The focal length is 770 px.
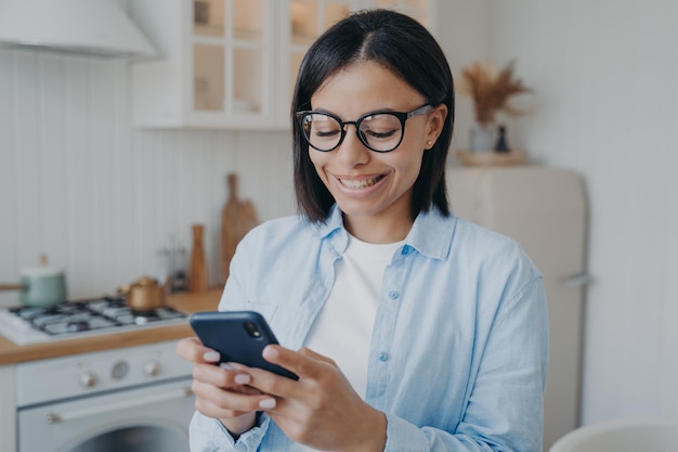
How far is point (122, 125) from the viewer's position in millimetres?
2855

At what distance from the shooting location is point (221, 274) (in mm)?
3141

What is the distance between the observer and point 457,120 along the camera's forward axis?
11.8 feet

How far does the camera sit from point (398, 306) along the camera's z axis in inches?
48.1

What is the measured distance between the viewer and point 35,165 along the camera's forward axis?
268cm

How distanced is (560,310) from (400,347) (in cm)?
211

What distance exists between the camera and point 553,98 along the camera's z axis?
11.0 feet

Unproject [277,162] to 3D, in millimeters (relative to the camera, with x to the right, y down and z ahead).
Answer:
(-261, -272, 3277)

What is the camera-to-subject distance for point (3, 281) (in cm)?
263

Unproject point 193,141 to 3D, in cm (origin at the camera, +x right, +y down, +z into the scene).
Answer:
(-58, -33, 304)

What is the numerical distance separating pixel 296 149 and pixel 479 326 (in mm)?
438

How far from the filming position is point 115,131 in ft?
9.32

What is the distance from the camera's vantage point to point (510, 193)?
297cm

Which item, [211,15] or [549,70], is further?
[549,70]

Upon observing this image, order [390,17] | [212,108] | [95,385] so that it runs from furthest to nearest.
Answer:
[212,108] > [95,385] > [390,17]

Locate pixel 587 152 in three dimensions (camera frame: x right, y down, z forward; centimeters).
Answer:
(104, -31, 321)

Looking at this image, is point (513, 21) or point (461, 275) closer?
point (461, 275)

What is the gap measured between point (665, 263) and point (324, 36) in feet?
7.17

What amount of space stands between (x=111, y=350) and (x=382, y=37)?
4.92ft

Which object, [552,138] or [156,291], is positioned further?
[552,138]

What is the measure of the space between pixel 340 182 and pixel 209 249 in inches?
78.1

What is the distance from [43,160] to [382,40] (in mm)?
1883

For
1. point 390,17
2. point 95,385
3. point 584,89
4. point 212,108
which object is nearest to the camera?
point 390,17
